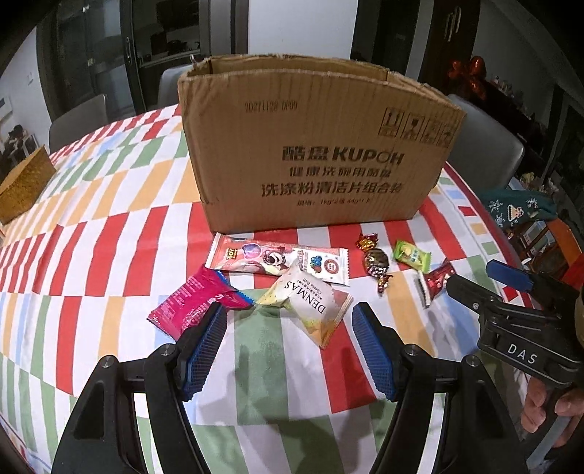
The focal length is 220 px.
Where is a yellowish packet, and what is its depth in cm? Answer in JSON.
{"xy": [319, 305], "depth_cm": 16.0}
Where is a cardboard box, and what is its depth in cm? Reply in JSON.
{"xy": [292, 140], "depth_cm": 14.2}
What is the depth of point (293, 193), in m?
0.184
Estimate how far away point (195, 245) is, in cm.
21.1
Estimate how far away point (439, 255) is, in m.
0.221
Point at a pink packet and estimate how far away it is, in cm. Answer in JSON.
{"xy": [183, 310], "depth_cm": 14.2}
